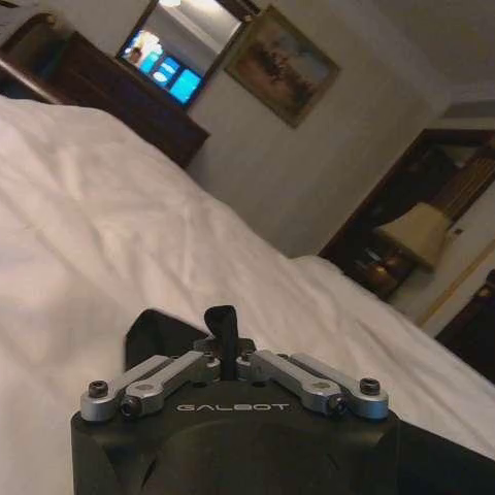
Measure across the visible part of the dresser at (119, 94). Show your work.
Real span ≈ 115.1 cm
Edge pixels: (57, 56), (201, 145)
Span in the image = √((201 − 57)² + (145 − 56)²) = 169 px
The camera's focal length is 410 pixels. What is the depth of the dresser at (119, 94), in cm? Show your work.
Depth = focal length × real span ÷ span in the image = 410 × 115.1 ÷ 169 = 279.2 cm
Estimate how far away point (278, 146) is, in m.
3.563
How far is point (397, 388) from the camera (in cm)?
69.1
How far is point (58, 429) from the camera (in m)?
0.164
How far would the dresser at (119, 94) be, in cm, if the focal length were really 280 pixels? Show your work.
Depth = focal length × real span ÷ span in the image = 280 × 115.1 ÷ 169 = 190.7 cm
